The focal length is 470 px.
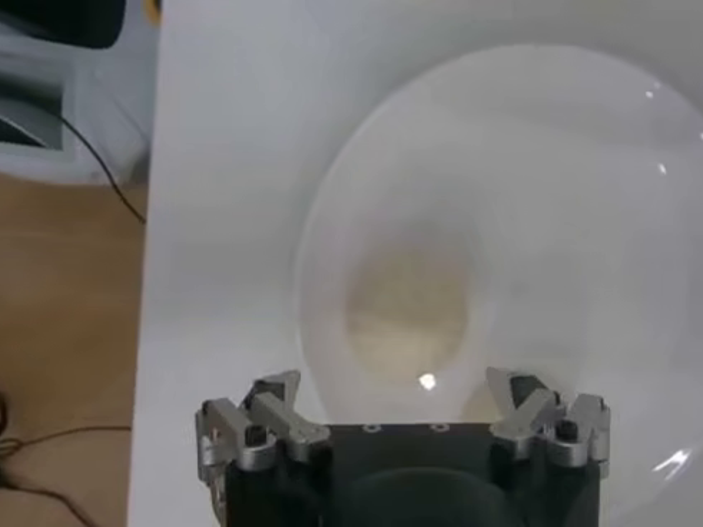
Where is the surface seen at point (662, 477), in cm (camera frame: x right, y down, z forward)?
(22.5, 15.5, 32.6)

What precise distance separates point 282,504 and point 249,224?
204mm

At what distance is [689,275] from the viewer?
0.316 m

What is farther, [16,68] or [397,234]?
[16,68]

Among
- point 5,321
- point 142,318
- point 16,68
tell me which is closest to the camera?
point 142,318

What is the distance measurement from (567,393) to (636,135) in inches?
7.06

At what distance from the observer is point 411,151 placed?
0.295 metres

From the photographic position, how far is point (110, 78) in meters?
0.788

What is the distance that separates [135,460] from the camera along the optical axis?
31.4 cm

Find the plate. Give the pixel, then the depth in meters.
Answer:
[626, 186], 0.310 meters

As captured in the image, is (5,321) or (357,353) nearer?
(357,353)

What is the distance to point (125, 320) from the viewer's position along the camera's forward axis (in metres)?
1.048

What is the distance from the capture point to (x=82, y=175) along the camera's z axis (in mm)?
842

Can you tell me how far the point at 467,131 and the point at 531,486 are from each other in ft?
0.728

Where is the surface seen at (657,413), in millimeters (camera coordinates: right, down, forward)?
(219, 107, 323)

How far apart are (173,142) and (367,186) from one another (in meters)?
0.126

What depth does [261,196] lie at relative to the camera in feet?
1.009

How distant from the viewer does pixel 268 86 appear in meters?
0.304
